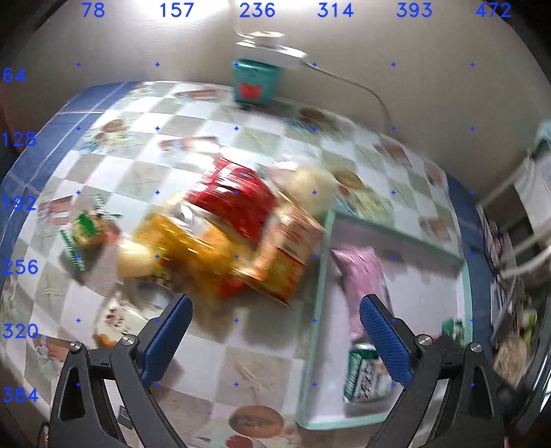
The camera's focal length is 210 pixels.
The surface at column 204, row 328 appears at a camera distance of 18.1 cm.
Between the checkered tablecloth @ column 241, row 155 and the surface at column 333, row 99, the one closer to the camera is the checkered tablecloth @ column 241, row 155.
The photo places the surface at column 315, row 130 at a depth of 35.2 cm.
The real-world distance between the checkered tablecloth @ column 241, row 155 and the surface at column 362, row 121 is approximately 30.9 cm.
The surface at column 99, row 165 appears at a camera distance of 22.8 cm.
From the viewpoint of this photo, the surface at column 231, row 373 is 16.7 cm away.
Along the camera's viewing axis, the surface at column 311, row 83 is 35.3 cm out.
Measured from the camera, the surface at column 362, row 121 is 39.9 cm away.
